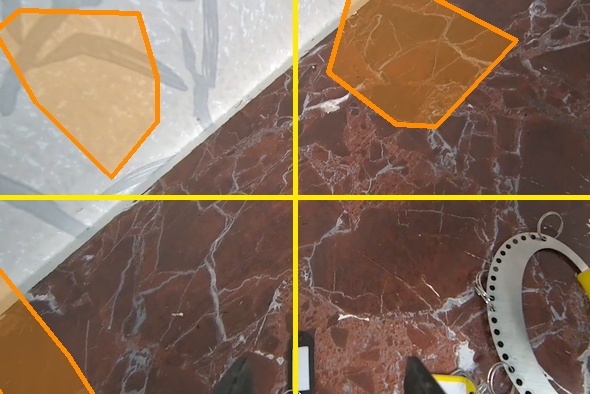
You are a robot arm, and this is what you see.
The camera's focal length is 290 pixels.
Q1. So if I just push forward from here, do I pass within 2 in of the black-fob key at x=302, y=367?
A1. no

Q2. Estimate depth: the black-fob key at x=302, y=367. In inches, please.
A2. 9.4

